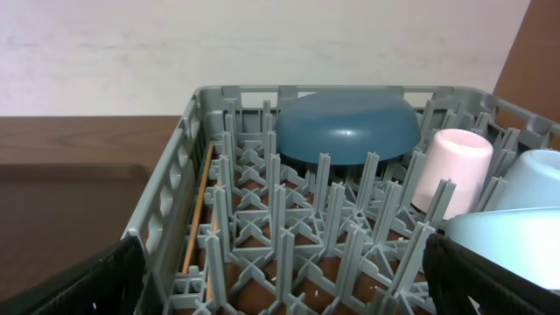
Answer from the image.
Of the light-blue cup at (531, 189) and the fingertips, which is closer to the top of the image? The light-blue cup at (531, 189) is closer to the top edge than the fingertips.
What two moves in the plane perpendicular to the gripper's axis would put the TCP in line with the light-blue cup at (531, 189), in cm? Move 24.0 cm right and 6.9 cm down.
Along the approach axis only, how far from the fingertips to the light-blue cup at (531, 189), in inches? 6.3 in ahead.
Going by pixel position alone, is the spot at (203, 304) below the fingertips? Yes.
